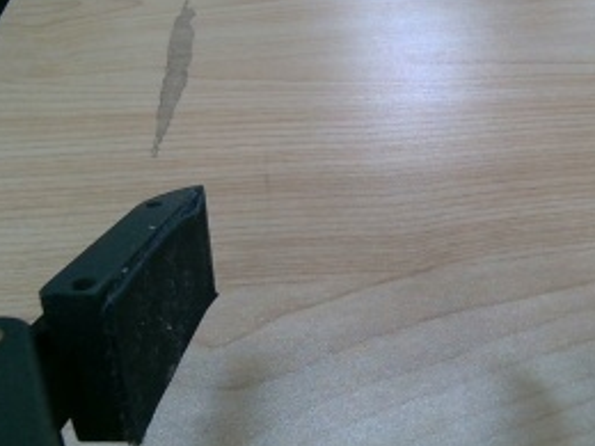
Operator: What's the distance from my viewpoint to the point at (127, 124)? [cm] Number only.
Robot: 17.4
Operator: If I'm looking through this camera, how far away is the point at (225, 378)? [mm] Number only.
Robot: 119
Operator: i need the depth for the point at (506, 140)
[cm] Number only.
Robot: 15.7
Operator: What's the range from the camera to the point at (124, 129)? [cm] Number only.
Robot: 17.3
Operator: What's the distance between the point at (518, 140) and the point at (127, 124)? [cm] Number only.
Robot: 13.1
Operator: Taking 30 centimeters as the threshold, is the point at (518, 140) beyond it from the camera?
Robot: No
